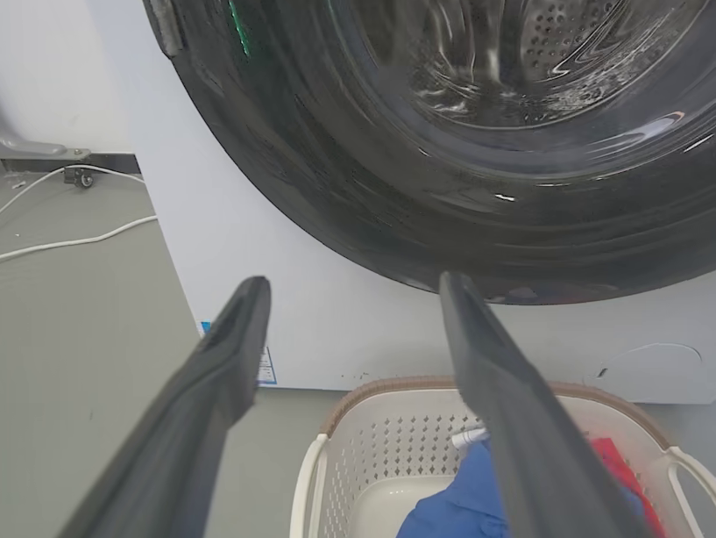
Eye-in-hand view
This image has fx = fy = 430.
<question>Which is nearer to the camera, would you say: pixel [435, 136] or pixel [123, 193]?</question>
<answer>pixel [435, 136]</answer>
<question>camera to the washing machine door at pixel [563, 218] longer than camera to the basket at pixel [343, 481]? Return a boolean.</question>
<answer>False</answer>
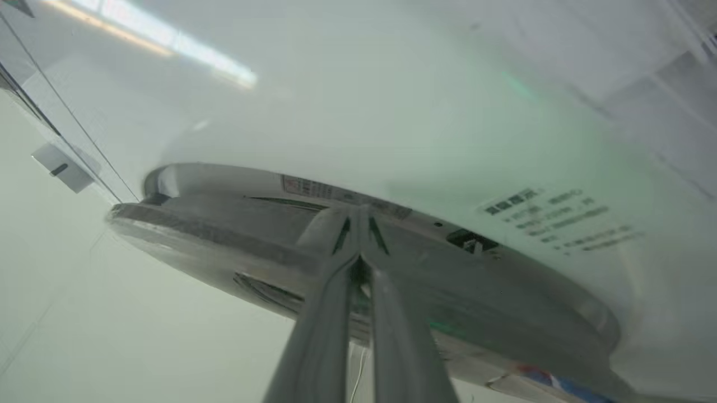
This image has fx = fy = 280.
<question>camera to pixel [77, 116] longer than camera to pixel [54, 149]? Return a boolean.</question>
<answer>False</answer>
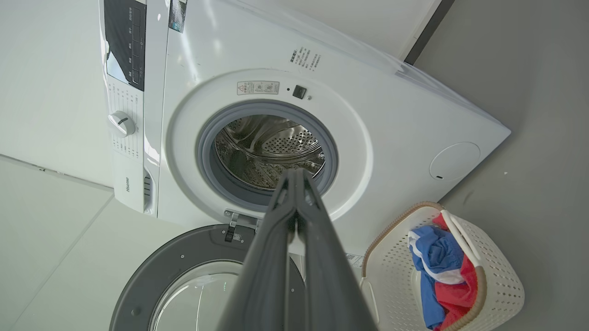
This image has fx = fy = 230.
<question>camera to pixel [520, 264] longer than camera to the door at pixel [183, 257]? Return a boolean.</question>
<answer>False</answer>
